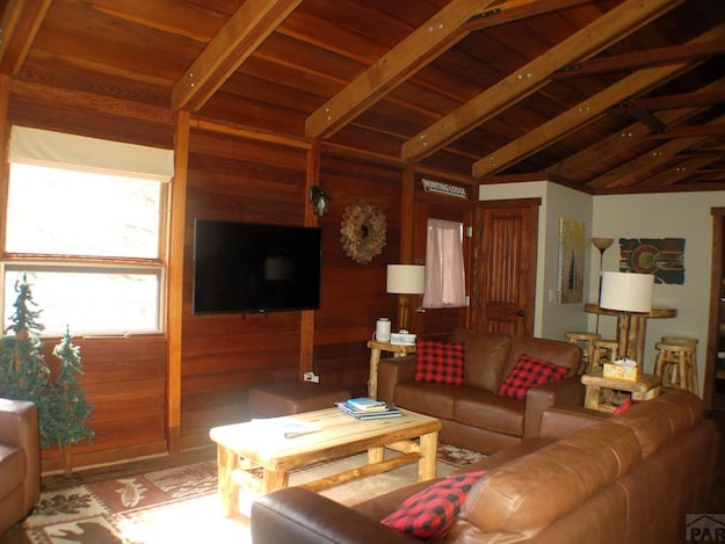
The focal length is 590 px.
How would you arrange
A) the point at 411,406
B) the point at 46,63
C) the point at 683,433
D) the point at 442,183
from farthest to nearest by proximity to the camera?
the point at 442,183 → the point at 411,406 → the point at 46,63 → the point at 683,433

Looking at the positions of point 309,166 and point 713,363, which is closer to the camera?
point 309,166

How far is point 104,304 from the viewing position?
3.98 m

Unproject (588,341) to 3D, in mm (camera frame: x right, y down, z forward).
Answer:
(2584, 795, 6699)

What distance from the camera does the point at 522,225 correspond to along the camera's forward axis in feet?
21.8

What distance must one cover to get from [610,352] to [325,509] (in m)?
5.80

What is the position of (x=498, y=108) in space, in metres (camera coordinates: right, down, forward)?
(1.26, -1.52, 5.45)

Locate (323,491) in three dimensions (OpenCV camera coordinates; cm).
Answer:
(-22, 121, 322)

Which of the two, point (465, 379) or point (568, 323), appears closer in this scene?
point (465, 379)

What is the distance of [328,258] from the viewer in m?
5.26

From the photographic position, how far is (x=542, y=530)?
1.47 m

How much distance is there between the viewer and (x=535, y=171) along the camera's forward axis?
24.4 ft

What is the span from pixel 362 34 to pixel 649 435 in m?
3.31

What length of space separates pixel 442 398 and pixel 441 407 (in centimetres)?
7

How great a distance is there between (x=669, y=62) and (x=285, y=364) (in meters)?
4.08

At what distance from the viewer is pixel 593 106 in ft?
19.9

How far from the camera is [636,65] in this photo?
4.87 m

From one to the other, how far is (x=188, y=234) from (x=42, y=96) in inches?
49.7

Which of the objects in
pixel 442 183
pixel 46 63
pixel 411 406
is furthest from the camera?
pixel 442 183

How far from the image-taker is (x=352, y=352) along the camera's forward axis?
5.58 meters

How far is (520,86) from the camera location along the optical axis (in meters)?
5.18

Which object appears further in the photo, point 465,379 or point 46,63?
point 465,379

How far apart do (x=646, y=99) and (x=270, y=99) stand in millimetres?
4051
